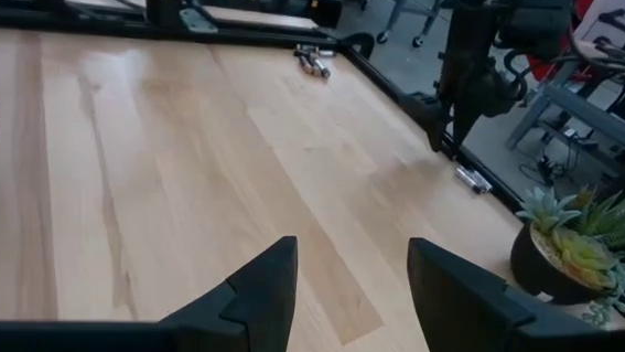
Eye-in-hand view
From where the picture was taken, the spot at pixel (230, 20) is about 0.71m away.
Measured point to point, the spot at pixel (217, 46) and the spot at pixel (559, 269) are 0.61m apart.
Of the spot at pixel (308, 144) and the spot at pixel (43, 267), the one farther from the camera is the spot at pixel (308, 144).
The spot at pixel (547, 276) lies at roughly 0.36m from the camera.
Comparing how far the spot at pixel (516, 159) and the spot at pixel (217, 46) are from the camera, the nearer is the spot at pixel (217, 46).
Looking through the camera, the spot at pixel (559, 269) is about 0.34m away.
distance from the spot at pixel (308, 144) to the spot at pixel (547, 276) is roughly 0.32m
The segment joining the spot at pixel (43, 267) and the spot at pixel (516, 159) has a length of 2.95m.
